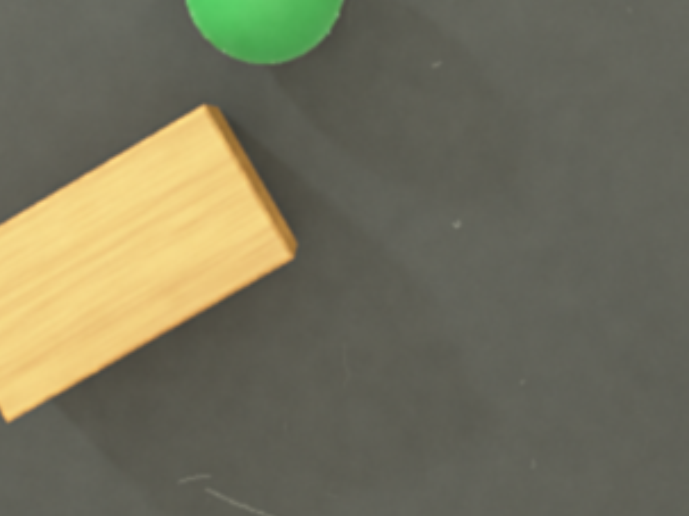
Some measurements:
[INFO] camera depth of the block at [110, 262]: 28.3 centimeters
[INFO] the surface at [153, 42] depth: 31.1 centimeters
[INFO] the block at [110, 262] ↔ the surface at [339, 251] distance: 6.6 centimeters
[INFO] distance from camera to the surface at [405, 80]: 31.3 centimeters
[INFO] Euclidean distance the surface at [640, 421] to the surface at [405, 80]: 11.0 centimeters
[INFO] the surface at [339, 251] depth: 31.8 centimeters
